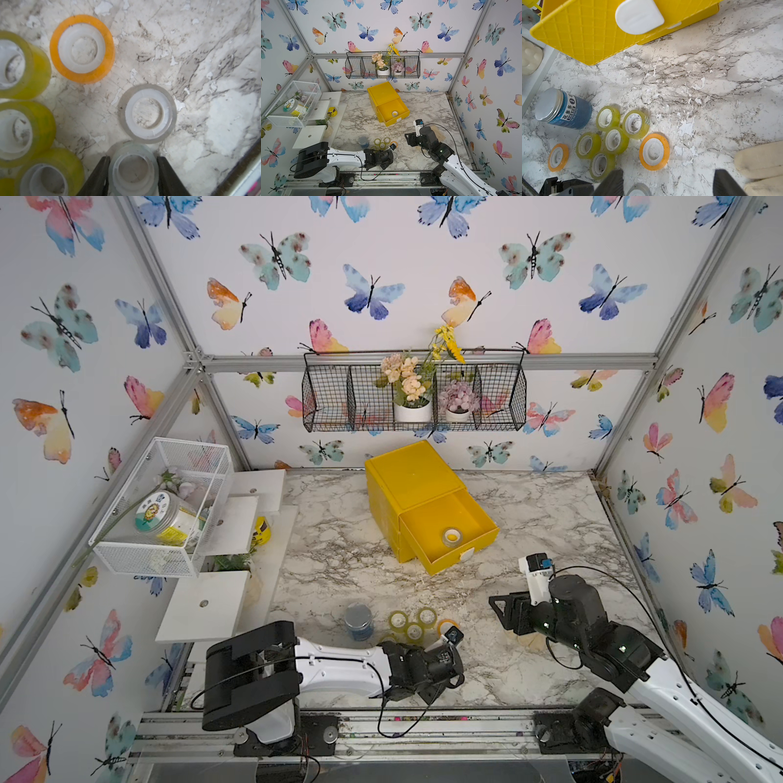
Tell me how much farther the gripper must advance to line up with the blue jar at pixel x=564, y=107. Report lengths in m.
0.201 meters
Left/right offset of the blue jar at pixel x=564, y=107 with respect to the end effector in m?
left 0.192 meters
